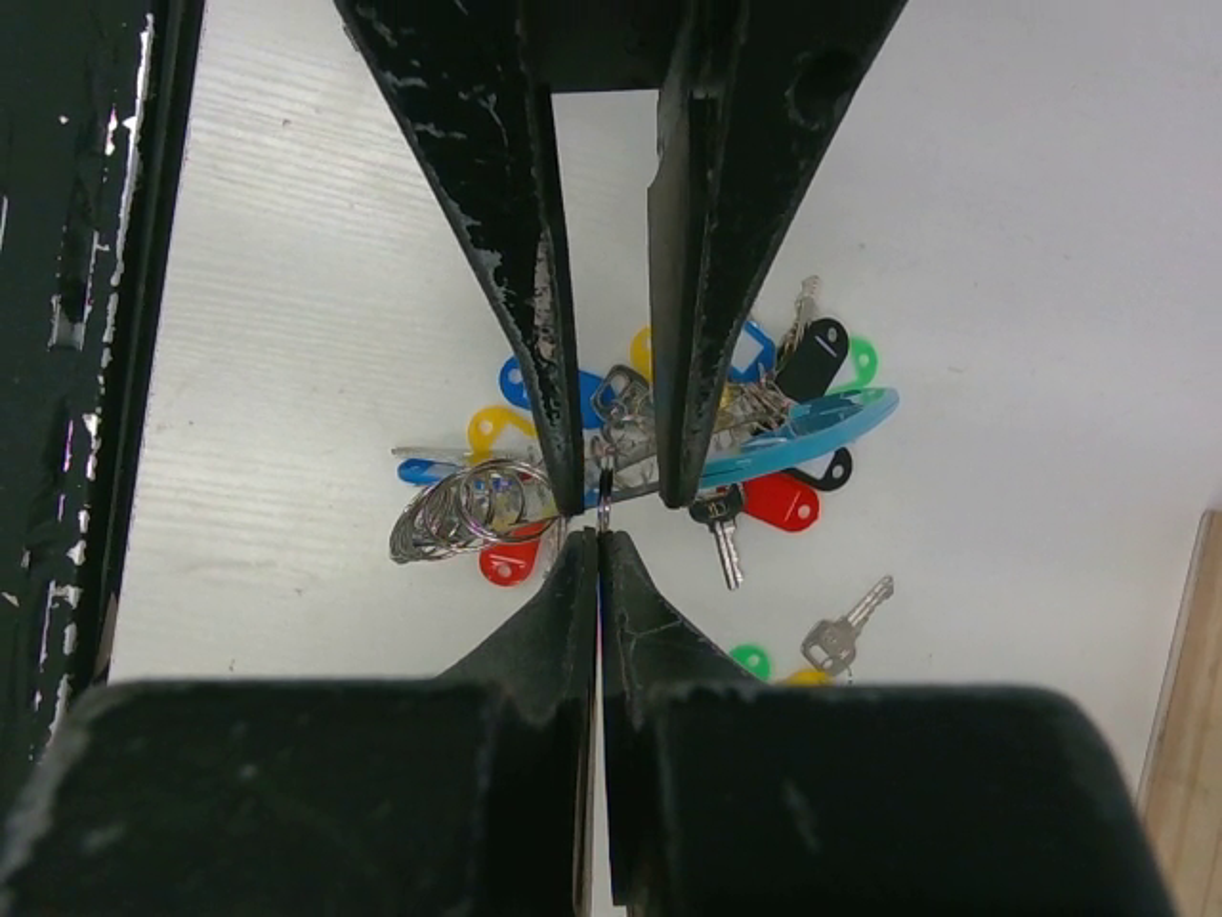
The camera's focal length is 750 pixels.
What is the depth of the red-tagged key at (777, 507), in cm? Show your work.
Real size ≈ 2.2 cm
Opposite edges: (770, 524), (791, 478)
Size in pixels = sqrt((791 - 770)^2 + (524 - 478)^2) = 51 px
Distance from the camera = focal length * real size / size in pixels = 750 * 2.2 / 51 = 32.4 cm
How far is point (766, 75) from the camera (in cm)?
8.2
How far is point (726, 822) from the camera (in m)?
0.031
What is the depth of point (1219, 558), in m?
0.350
